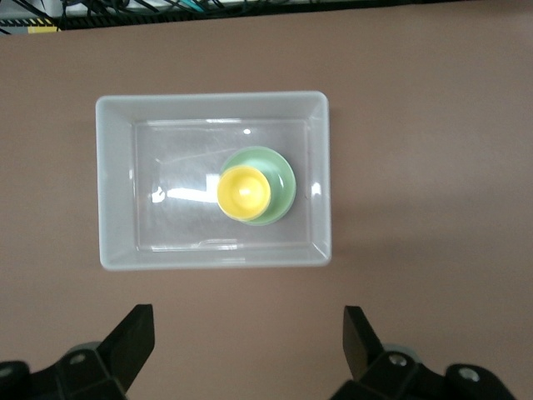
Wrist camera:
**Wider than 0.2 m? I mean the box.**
yep

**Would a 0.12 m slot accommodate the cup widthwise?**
yep

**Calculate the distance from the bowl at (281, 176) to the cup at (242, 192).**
0.075 m

